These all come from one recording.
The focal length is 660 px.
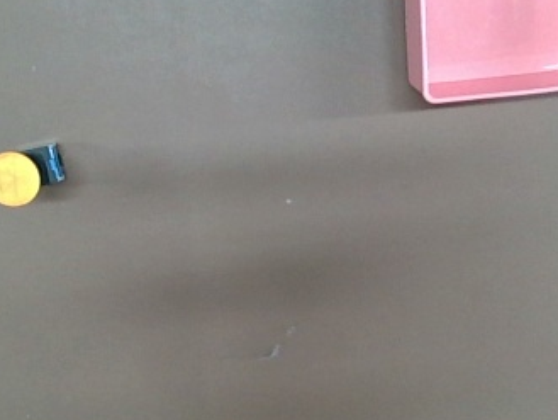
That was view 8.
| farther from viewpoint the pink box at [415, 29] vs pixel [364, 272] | pixel [364, 272] |
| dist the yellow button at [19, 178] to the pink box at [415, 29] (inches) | 12 |
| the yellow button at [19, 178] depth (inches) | 18 |
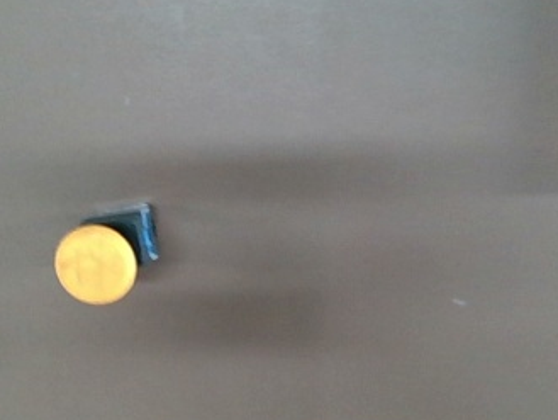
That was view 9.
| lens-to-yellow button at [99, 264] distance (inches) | 12 |
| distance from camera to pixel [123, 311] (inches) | 16 |
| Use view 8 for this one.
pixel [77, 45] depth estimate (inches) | 20 |
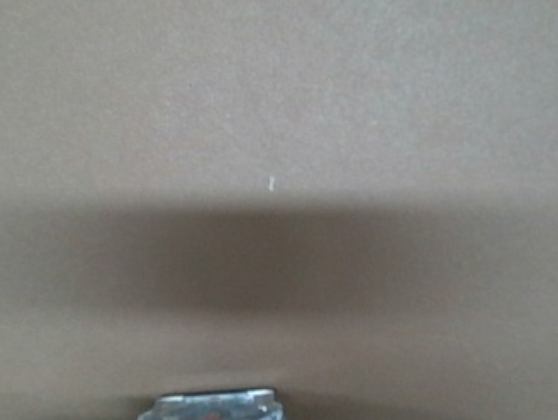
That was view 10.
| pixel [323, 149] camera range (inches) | 7 |
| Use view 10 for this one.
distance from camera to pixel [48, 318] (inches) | 7 |
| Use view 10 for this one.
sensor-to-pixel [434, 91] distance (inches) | 7 |
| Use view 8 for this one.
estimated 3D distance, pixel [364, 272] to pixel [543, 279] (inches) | 6 |
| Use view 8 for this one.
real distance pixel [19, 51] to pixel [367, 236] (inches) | 13 |
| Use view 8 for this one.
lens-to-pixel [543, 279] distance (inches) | 23 |
